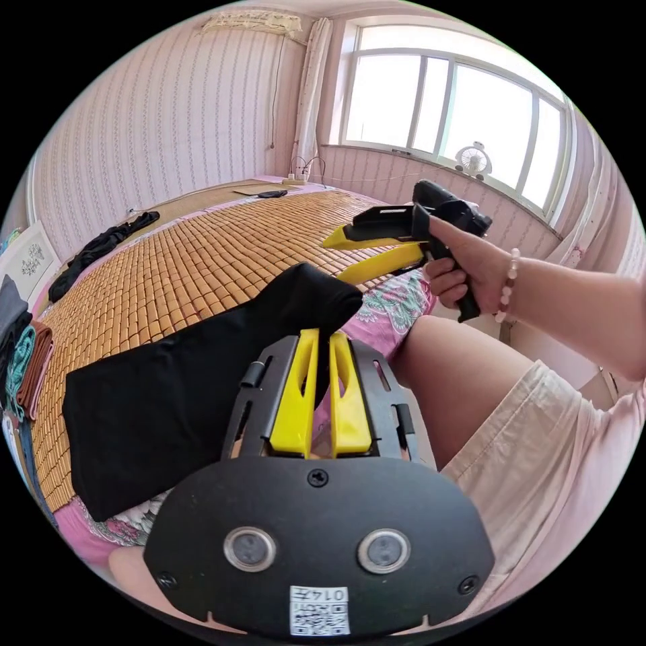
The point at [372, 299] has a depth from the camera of 0.38m.
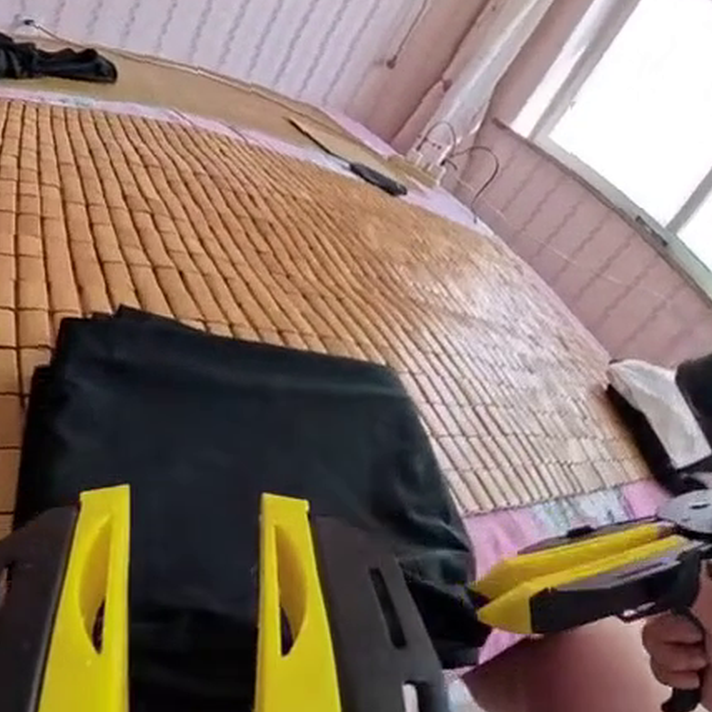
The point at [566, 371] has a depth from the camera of 0.93m.
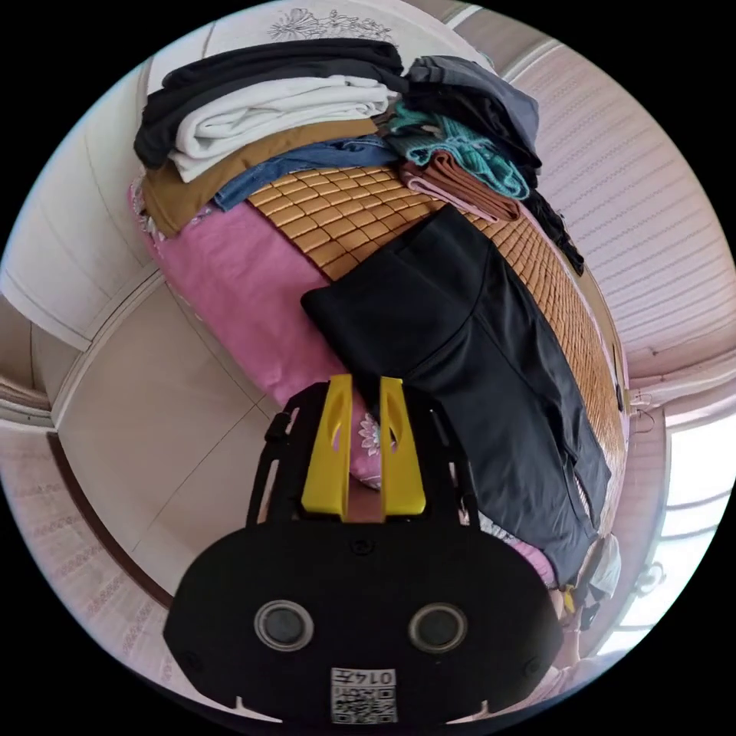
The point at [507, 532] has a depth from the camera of 0.24m.
